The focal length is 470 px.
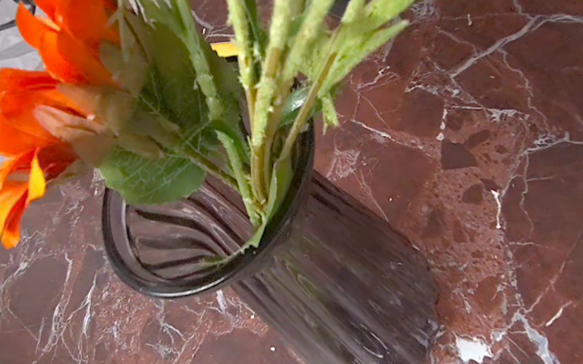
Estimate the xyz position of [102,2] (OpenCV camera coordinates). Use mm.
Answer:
(-58, -51, 139)

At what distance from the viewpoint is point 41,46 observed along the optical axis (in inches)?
5.27

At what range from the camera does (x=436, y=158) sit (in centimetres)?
37.8

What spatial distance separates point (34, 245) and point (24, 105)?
1.608 ft

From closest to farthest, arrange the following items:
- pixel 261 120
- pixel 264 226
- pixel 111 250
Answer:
pixel 261 120, pixel 264 226, pixel 111 250

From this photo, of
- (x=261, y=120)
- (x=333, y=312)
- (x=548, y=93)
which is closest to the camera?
(x=261, y=120)

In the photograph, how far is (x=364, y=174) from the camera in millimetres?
401

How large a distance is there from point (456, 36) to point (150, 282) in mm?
349

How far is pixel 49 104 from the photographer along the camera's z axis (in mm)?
135

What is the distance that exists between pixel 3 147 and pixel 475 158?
318 mm

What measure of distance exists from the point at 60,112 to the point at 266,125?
0.061 meters

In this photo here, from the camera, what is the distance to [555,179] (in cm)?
33.2

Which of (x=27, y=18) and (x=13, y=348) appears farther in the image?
(x=13, y=348)

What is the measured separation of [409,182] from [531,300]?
0.113 m

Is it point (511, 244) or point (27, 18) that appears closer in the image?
point (27, 18)

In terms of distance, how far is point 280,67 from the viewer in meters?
0.119

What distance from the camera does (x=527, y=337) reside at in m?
0.304

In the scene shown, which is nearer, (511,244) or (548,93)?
(511,244)

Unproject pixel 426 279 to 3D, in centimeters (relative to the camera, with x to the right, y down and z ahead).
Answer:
(8.2, 5.5, 30.3)

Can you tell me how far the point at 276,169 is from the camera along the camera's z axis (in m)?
0.156

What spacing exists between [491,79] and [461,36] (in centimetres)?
5.2

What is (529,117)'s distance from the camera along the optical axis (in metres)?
0.357

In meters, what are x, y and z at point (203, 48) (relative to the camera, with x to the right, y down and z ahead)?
(-0.030, -0.043, 0.158)
